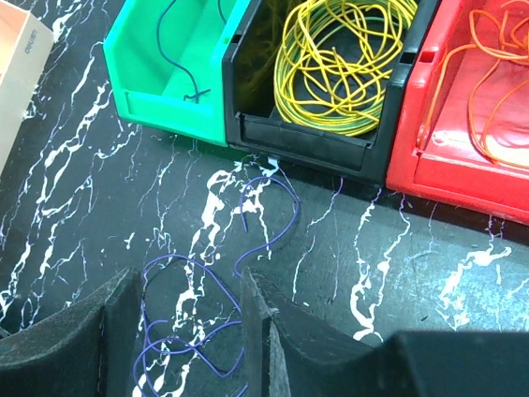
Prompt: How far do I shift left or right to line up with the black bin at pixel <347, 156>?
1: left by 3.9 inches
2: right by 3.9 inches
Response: 2

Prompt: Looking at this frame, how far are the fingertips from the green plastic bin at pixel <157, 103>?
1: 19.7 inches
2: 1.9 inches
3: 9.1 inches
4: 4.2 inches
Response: 3

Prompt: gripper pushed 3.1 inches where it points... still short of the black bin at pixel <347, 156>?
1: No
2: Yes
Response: 2

